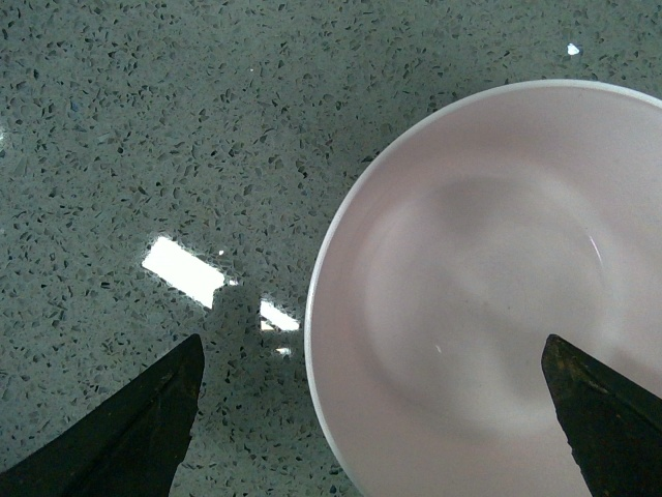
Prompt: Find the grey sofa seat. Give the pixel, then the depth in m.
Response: I don't see the grey sofa seat anywhere in the frame.

Prompt: Estimate how far from the lens the surface at x=499, y=264 is. Report lengths in m.
Response: about 0.137 m

Prompt: What is the depth value of the bowl at x=476, y=258, in m?
Response: about 0.137 m

